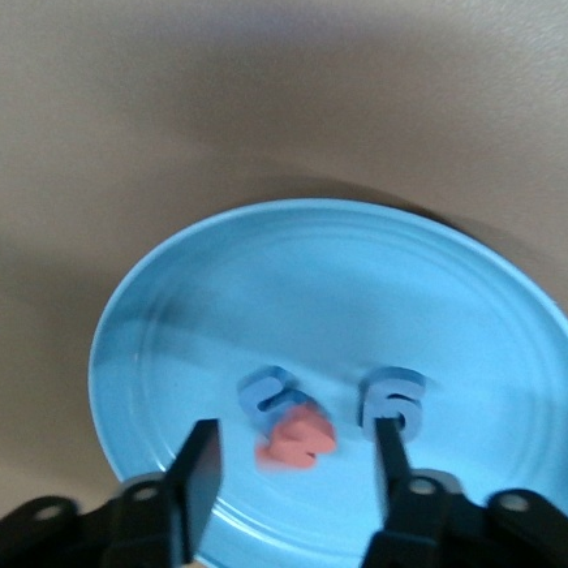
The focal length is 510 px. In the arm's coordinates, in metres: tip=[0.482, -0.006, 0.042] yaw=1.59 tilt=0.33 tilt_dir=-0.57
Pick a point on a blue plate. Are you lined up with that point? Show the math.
Blue plate: pixel (331, 291)
Where the gripper would land: (322, 365)
Error right in the picture ~ 0.004 m
Error up in the picture ~ 0.034 m
Picture right, in the arm's axes = (cos(yaw), sin(yaw)) = (cos(1.59), sin(1.59)) = (-0.019, 1.000)
Picture up, in the arm's axes = (-sin(yaw), cos(yaw)) = (-1.000, -0.019)
Move = error right * picture right + error up * picture up = 0.004 * (-0.019, 1.000) + 0.034 * (-1.000, -0.019) = (-0.034, 0.003) m
Target = tip + move = (0.482, -0.006) + (-0.034, 0.003) = (0.448, -0.003) m
Distance to move = sqrt((-0.034)**2 + 0.003**2) = 0.034 m
Lined up (within 0.02 m)? 0.034 >= 0.02, so no
